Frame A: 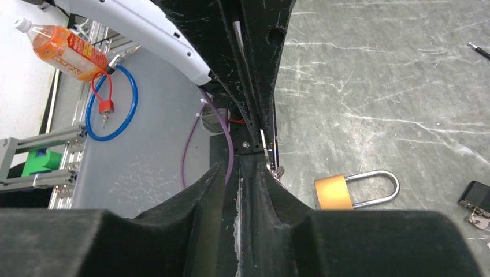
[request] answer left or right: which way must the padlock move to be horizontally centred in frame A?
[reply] left
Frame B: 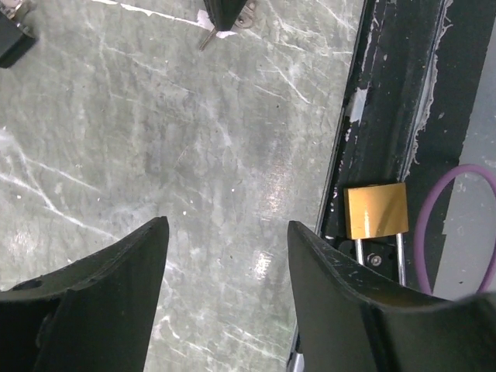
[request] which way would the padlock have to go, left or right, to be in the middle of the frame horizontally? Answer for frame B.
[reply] left
